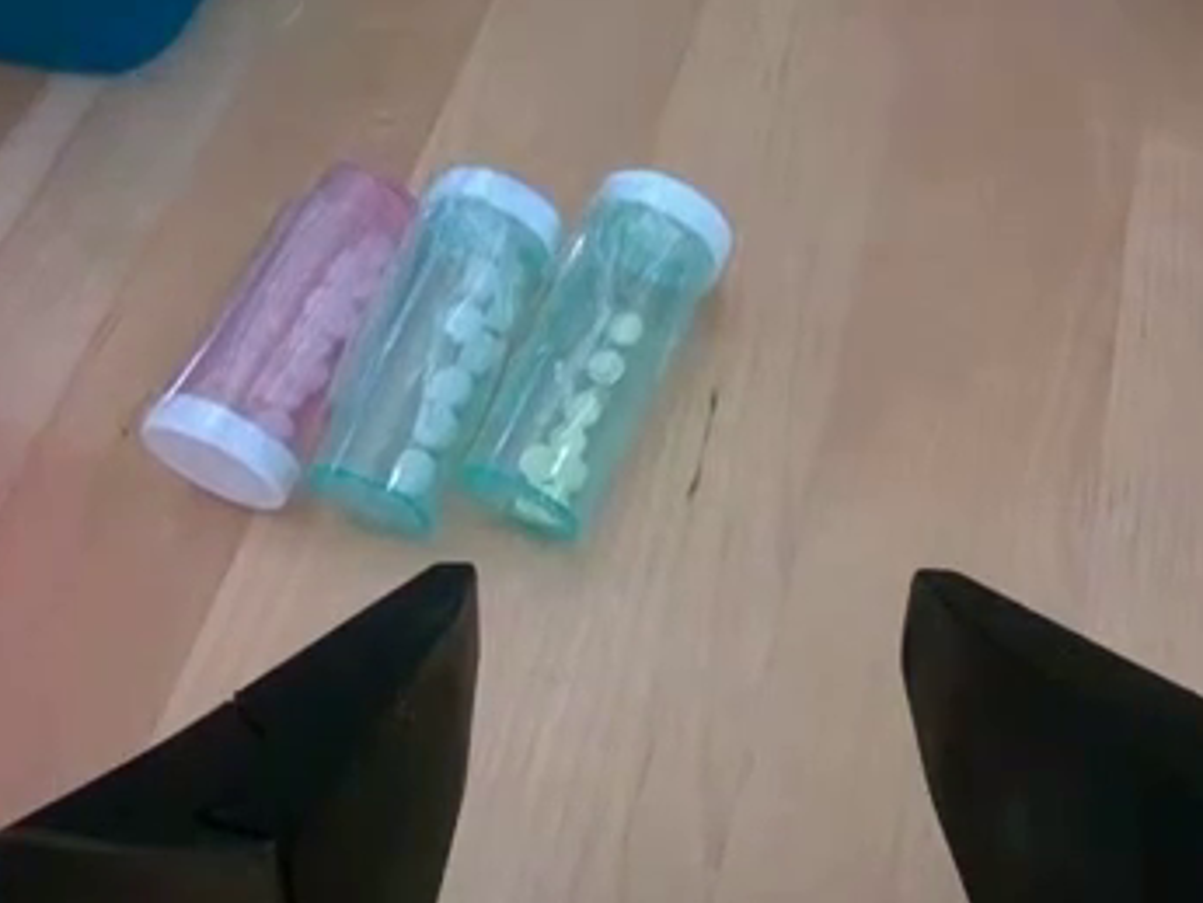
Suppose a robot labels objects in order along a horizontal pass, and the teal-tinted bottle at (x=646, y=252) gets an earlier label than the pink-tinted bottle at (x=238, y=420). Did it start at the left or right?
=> Right
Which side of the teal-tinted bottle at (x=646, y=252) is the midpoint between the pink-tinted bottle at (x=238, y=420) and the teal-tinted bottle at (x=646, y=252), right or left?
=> Left
